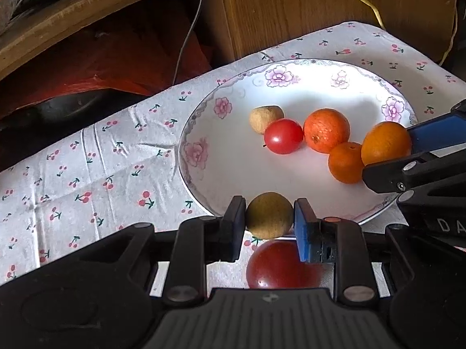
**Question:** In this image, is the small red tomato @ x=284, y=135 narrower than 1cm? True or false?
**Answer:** False.

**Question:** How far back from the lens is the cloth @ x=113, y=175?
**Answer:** The depth is 25.1cm.

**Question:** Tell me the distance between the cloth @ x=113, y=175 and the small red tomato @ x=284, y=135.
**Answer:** Looks like 16.2cm.

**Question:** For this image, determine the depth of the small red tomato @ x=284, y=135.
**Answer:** 22.7cm from the camera.

